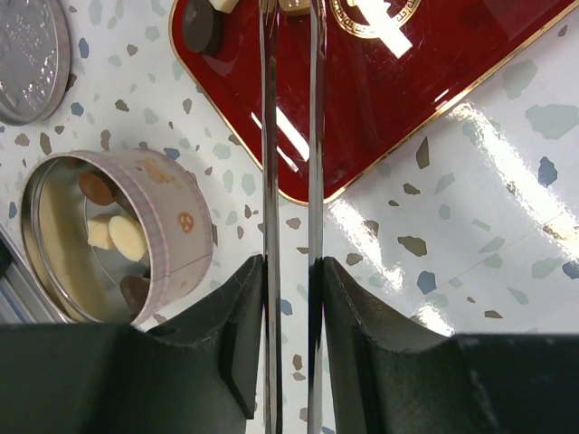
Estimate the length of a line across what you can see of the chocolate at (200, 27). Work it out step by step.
Physical size: about 2.7 cm
Edges: (182, 27), (222, 27)
Apparent size = 222 - 182 = 40 px
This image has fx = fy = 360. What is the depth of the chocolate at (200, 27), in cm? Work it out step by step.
Depth = focal length * physical size / apparent size = 360 * 2.7 / 40 = 24.3 cm
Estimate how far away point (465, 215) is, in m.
0.211
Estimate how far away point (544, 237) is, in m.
0.197
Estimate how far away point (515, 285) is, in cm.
20.8
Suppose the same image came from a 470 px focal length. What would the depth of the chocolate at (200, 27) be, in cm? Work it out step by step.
Depth = focal length * physical size / apparent size = 470 * 2.7 / 40 = 31.7 cm
